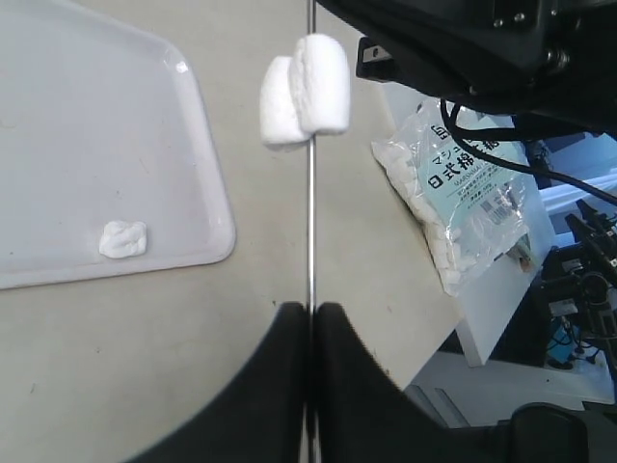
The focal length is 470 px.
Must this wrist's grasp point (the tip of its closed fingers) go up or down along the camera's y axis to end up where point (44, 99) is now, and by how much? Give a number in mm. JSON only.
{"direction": "up", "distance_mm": 102}

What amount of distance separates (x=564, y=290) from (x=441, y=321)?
755mm

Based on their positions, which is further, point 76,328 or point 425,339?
point 425,339

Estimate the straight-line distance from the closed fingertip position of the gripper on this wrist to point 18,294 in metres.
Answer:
0.204

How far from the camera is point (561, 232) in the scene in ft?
6.913

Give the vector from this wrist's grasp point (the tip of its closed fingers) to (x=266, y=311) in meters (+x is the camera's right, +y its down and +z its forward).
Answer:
(-0.037, 0.055, 0.287)

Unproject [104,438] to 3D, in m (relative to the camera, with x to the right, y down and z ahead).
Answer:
(-0.111, 0.125, 0.263)

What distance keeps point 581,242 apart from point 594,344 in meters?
0.282

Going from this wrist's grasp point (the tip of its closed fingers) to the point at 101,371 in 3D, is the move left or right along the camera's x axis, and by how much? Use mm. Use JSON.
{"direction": "left", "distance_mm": 119}

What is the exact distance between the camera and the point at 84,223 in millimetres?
296

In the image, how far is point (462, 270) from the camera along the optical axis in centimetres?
76.5

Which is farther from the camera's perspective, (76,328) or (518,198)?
(518,198)

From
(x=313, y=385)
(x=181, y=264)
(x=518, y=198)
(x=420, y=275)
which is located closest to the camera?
(x=313, y=385)

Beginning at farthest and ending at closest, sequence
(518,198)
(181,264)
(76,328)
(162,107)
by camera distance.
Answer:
1. (518,198)
2. (162,107)
3. (181,264)
4. (76,328)

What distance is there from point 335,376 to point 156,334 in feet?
0.844

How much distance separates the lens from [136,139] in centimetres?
35.3

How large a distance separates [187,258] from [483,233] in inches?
23.27

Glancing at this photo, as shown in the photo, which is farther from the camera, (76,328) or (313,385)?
(76,328)

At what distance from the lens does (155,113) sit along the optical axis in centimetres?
37.8

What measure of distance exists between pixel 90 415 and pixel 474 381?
1.491 meters

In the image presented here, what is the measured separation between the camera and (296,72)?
0.358ft

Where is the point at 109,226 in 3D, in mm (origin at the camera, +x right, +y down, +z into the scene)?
(-128, 11, 309)

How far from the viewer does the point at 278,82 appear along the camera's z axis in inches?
4.36

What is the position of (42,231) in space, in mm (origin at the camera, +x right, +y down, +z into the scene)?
(-151, 12, 274)

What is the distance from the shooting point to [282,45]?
60.8 cm

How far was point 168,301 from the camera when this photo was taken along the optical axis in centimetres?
32.8

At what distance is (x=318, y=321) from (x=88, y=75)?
0.307 m
